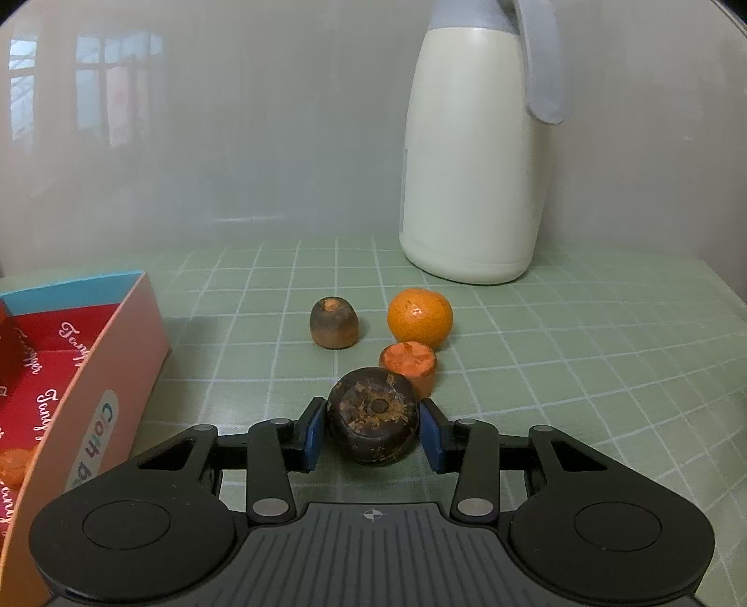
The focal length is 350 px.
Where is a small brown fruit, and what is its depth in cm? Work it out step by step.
Location: (334, 322)
Endpoints: (334, 297), (334, 349)
Span in the image = 349 - 297 = 52 px
True span: about 3.2 cm
Depth = focal length * true span / span in the image = 350 * 3.2 / 52 = 21.5 cm
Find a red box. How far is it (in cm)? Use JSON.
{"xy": [94, 374], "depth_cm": 11.7}
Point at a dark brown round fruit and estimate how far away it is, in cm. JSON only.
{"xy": [372, 416], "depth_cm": 13.7}
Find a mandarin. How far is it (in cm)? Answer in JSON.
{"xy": [420, 318], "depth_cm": 19.8}
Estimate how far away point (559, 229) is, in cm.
39.8
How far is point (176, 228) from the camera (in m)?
0.369
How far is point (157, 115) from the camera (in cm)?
29.0
